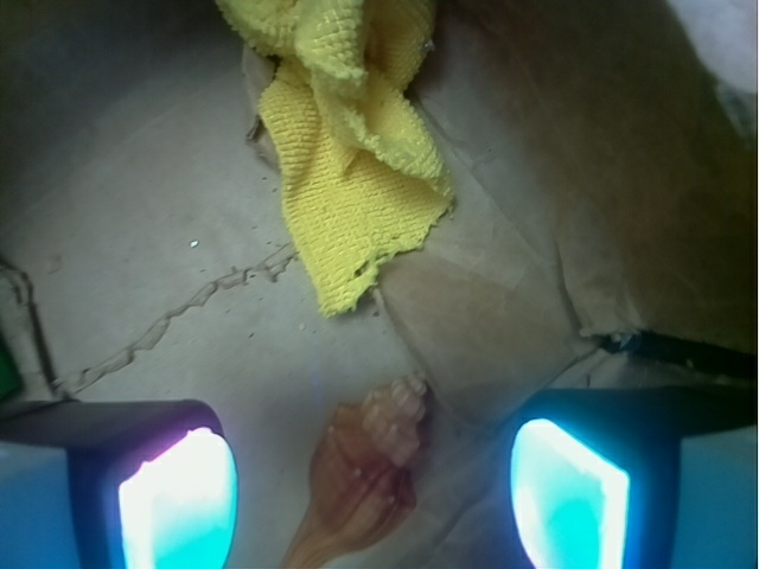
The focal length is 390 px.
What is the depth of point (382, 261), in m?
0.12
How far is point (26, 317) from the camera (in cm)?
12.2
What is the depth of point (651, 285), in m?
0.10
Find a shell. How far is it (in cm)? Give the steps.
Position in the image: (370, 443)
Opposite edges: (311, 460), (413, 488)
Size in the image = sqrt((413 - 311)**2 + (488 - 460)**2) = 106 px
True size ~ 2.9 cm
Distance from the camera = focal length * true size / size in the image = 390 * 2.9 / 106 = 10.7 cm
